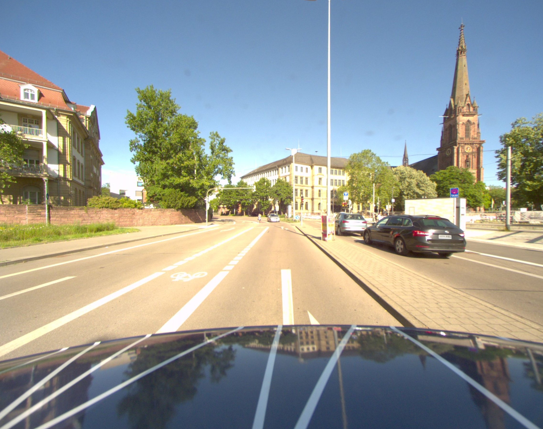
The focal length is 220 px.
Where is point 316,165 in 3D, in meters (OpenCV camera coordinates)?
(16.83, -17.98, 79.19)

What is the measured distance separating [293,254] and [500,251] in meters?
9.15

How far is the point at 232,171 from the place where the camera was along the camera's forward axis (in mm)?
35226

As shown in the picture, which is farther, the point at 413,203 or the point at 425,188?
the point at 425,188

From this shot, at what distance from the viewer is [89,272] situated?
7032mm

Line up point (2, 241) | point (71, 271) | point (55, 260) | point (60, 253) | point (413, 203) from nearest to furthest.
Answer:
point (71, 271)
point (55, 260)
point (60, 253)
point (2, 241)
point (413, 203)

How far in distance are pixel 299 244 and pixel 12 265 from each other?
11.1 m

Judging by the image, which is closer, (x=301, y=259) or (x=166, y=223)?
(x=301, y=259)

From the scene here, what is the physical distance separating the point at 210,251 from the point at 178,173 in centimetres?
2655

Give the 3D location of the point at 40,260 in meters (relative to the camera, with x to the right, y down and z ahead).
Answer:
(-8.92, 1.77, 8.87)

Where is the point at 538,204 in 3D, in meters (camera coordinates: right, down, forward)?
(51.22, -1.91, 39.67)

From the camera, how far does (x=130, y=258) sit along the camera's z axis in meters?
9.15

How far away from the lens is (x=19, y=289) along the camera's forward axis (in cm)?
559

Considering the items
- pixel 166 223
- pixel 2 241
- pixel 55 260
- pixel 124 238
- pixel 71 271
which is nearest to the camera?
pixel 71 271

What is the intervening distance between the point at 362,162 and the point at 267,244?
59261 millimetres

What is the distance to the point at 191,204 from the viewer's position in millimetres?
32181

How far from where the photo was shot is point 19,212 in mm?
19965

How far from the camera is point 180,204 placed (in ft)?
103

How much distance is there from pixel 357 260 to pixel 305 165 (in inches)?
2970

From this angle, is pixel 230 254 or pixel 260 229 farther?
pixel 260 229

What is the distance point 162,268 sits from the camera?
721 centimetres

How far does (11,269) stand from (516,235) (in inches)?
1091

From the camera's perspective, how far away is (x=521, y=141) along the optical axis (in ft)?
142
